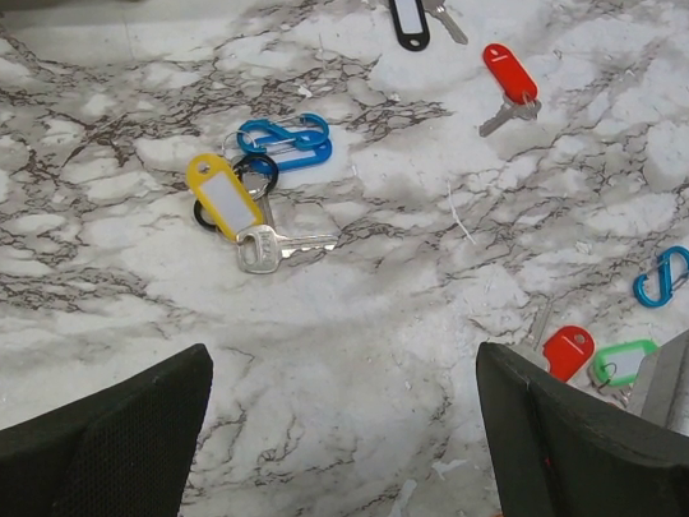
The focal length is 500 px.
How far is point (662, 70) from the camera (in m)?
0.366
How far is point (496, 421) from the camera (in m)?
0.130
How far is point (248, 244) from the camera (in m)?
0.259
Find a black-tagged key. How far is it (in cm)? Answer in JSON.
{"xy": [407, 17], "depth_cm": 32.3}
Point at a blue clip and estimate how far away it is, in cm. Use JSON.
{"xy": [285, 139], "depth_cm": 27.6}
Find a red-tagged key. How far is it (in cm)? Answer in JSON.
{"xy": [509, 72], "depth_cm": 32.9}
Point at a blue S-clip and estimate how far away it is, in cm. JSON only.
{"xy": [664, 276], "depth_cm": 30.7}
